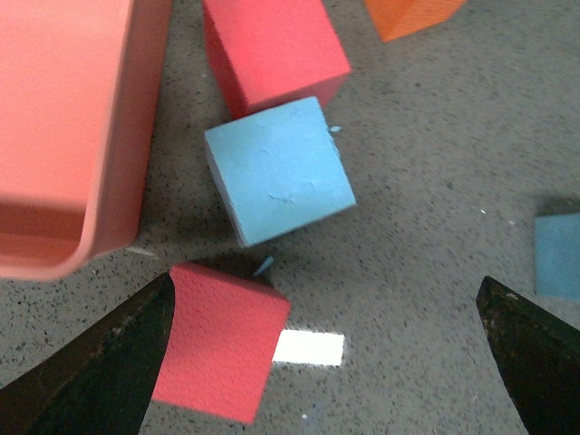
[INFO] pixel [14, 104] distance from lens: 21.0 centimeters
[INFO] pixel [417, 217] depth estimate: 25.7 centimeters
[INFO] measured depth of pixel [487, 210]: 26.9 centimeters
[INFO] measured depth of pixel [577, 152]: 29.1 centimeters
[INFO] pixel [129, 220] depth (from camera): 18.3 centimeters
[INFO] pixel [367, 393] distance to camera: 23.8 centimeters
[INFO] pixel [96, 242] distance from viewpoint: 12.5 centimeters
[INFO] Distance (pixel [487, 210], pixel [96, 242]): 26.0 centimeters
